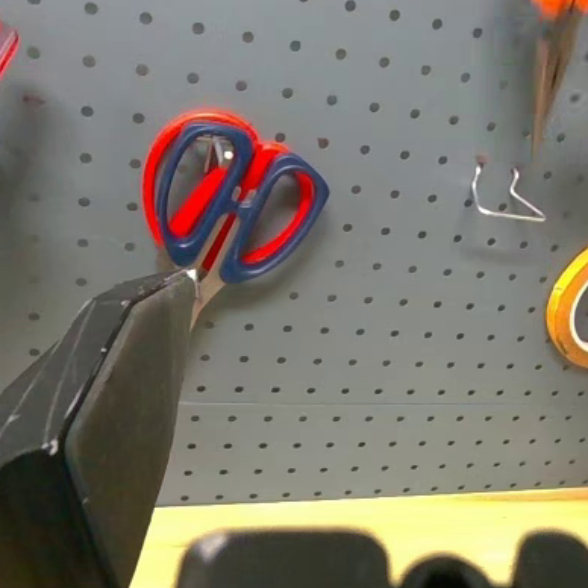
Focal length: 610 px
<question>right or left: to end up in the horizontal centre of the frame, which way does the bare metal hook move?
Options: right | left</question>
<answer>left</answer>
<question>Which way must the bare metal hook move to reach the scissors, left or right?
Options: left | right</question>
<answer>left</answer>
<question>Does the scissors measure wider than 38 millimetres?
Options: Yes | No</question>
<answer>Yes</answer>
